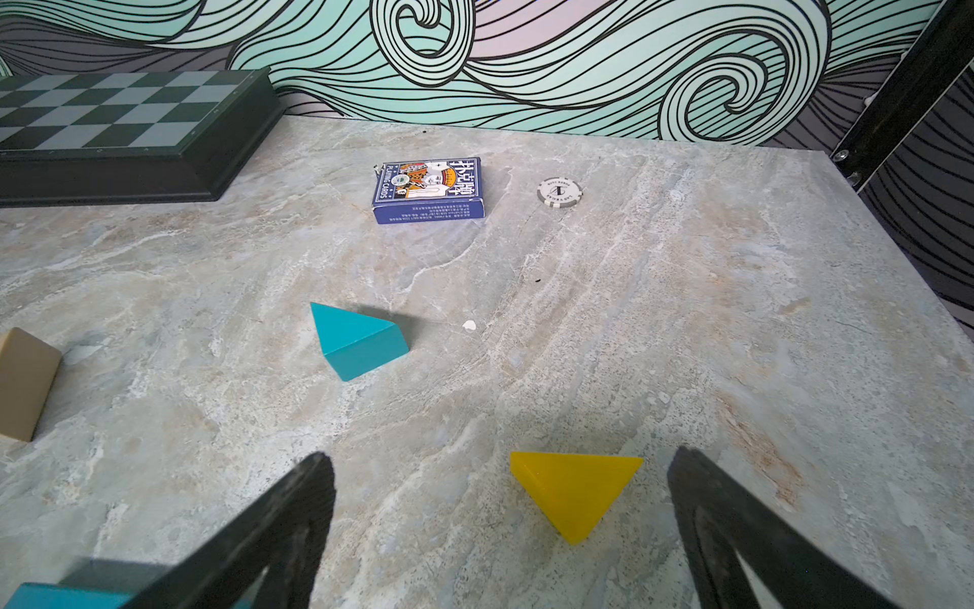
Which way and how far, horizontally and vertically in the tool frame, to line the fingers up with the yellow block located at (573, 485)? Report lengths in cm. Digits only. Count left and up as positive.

-3.3, -4.6

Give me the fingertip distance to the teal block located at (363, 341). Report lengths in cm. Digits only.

12.5

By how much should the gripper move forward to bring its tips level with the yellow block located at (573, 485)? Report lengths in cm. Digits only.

3.8

